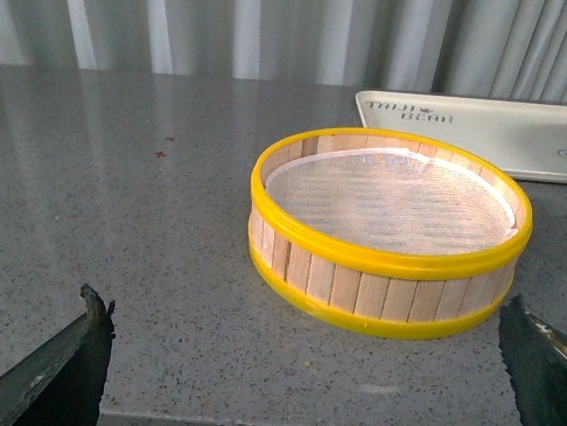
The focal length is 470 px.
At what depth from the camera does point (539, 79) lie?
813mm

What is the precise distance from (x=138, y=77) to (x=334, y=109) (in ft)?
1.133

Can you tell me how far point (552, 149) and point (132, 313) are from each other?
0.594 metres

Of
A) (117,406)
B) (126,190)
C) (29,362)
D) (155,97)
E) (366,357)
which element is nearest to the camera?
(29,362)

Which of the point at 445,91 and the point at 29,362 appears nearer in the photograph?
the point at 29,362

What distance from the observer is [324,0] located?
769mm

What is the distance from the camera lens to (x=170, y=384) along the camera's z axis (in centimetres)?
27.0

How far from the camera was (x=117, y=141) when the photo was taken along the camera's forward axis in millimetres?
562

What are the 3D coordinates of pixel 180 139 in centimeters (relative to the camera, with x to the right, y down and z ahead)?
(-13.0, -9.2, 58.2)

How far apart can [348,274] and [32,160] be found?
0.394 meters

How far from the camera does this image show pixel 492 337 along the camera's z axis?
32.6 centimetres

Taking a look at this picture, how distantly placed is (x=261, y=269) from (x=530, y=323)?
27.3 cm

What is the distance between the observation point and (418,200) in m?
0.431

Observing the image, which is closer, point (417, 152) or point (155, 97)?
point (417, 152)

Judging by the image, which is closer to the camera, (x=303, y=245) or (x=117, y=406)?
(x=117, y=406)

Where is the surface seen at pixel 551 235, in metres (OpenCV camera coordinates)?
(0.254, 0.021, 0.453)

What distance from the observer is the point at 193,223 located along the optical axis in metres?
0.418

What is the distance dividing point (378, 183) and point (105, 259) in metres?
0.258

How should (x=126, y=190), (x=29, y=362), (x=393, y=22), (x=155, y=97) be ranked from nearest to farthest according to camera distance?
(x=29, y=362) → (x=126, y=190) → (x=155, y=97) → (x=393, y=22)

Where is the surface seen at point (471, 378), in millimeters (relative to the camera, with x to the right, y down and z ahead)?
(117, 104, 293)

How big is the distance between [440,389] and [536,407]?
213 mm

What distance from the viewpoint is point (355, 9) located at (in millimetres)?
748

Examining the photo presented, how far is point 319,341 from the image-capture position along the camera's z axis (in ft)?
1.014
